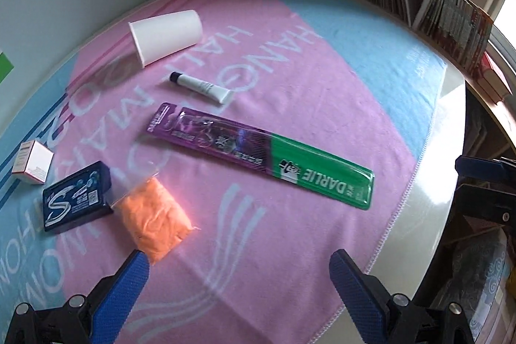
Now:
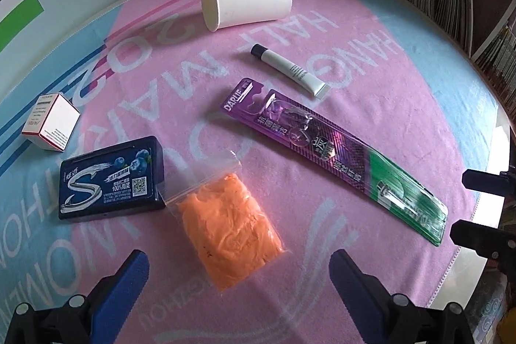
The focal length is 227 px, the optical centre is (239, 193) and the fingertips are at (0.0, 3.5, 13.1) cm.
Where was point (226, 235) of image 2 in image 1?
[148, 220]
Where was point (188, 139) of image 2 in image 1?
[127, 159]
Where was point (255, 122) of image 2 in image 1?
[170, 136]
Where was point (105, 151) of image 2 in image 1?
[71, 177]
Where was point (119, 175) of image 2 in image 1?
[80, 192]
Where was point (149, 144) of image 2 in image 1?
[97, 167]
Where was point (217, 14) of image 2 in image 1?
[140, 55]
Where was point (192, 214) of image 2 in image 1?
[127, 210]
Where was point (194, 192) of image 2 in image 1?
[128, 195]
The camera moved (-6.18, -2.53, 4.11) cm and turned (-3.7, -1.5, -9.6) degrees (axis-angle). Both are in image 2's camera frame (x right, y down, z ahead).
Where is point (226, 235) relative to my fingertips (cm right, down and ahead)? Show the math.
Match in image 1: (148, 220)
Lens distortion: too large to triangulate
Depth ≈ 13.1 cm
Right of the camera = (x − centre x) × depth / focal length = (226 − 239) × 13.1 / 227 = -0.8 cm
Down from the camera = (y − centre y) × depth / focal length = (235 − 193) × 13.1 / 227 = 2.4 cm
From the fingertips = (right, down, depth) − fingertips = (-0.8, 2.4, 13.1) − (0.0, 3.5, 13.1) = (-0.8, -1.1, 0.0) cm
Between the fingers? yes
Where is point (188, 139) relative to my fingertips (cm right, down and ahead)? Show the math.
Match in image 1: (127, 159)
Lens distortion: too large to triangulate
Depth ≈ 16.9 cm
Right of the camera = (x − centre x) × depth / focal length = (188 − 239) × 16.9 / 227 = -3.8 cm
Down from the camera = (y − centre y) × depth / focal length = (139 − 193) × 16.9 / 227 = -4.0 cm
From the fingertips = (right, down, depth) − fingertips = (-3.8, -4.0, 16.9) − (0.0, 3.5, 13.1) = (-3.8, -7.5, 3.8) cm
Between the fingers? no
